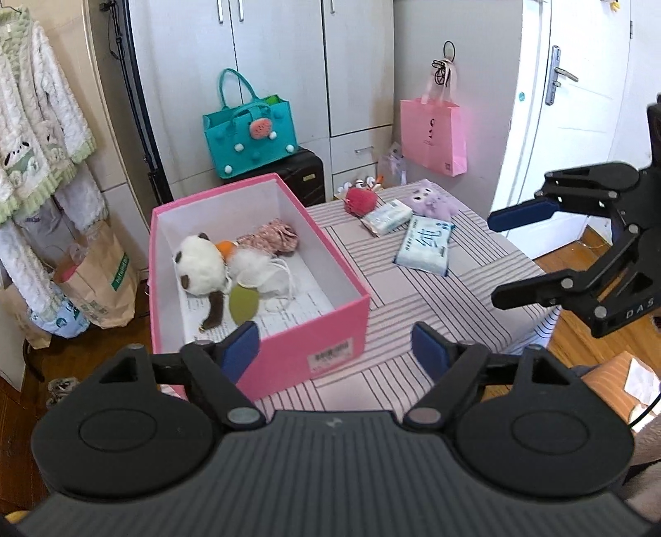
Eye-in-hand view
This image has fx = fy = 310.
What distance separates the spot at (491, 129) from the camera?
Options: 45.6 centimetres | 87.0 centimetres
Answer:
87.0 centimetres
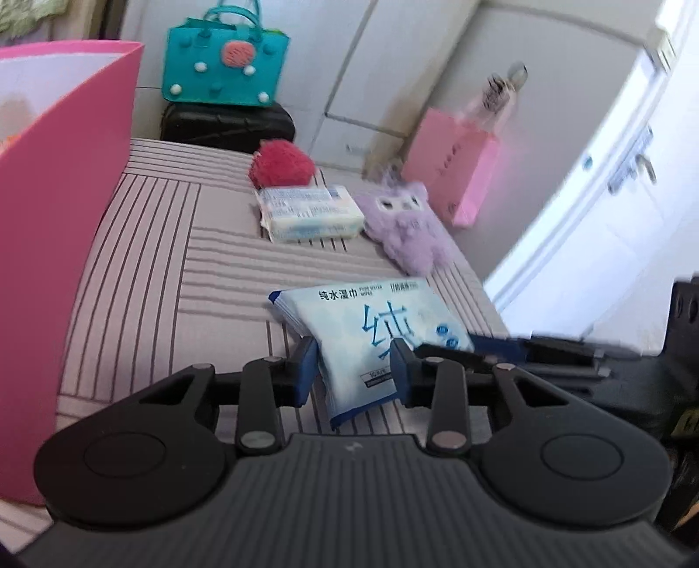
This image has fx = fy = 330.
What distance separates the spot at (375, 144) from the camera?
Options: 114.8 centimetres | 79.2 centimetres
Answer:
114.8 centimetres
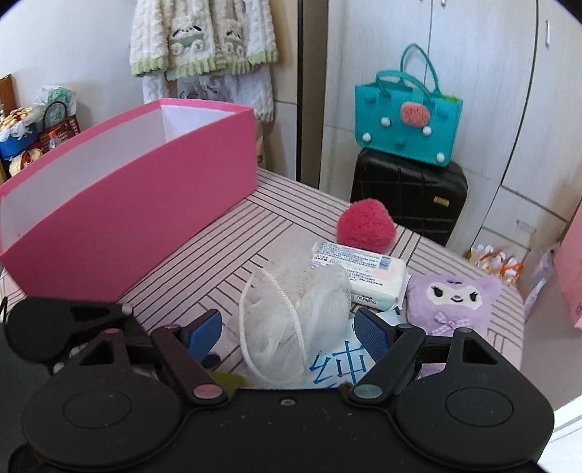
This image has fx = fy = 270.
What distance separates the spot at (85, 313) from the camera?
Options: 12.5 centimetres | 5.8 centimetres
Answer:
12.5 centimetres
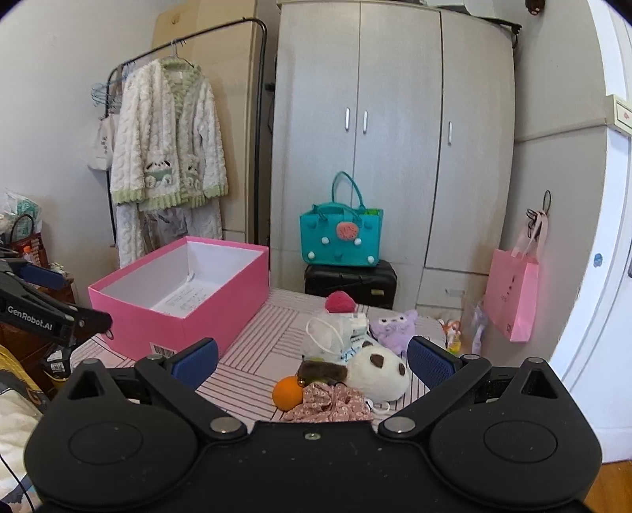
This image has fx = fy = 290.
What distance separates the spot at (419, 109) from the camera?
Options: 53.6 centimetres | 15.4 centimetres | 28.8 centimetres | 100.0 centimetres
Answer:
100.0 centimetres
